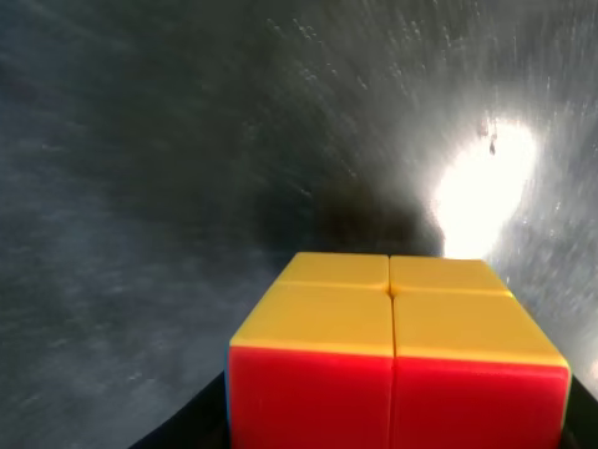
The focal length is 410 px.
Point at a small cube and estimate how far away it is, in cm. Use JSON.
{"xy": [481, 368], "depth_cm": 6.3}
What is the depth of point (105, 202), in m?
0.134
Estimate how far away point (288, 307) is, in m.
0.080
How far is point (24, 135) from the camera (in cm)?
12.8
